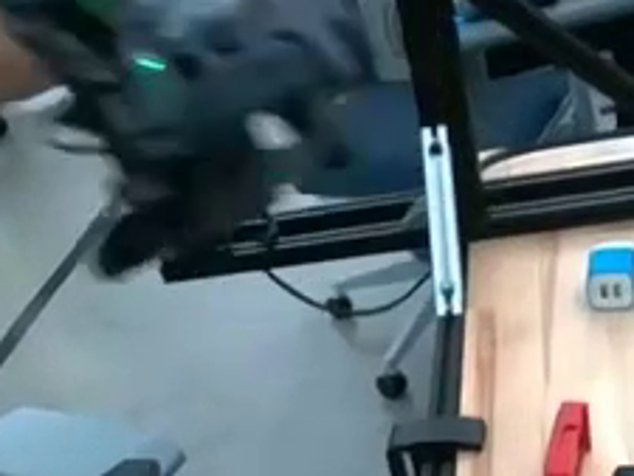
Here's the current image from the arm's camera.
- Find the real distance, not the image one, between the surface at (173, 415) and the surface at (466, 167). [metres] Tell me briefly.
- About 1.63m.
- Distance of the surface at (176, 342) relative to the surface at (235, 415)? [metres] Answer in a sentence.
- I'd say 0.45m.
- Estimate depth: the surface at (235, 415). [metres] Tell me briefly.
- 2.19m or so.
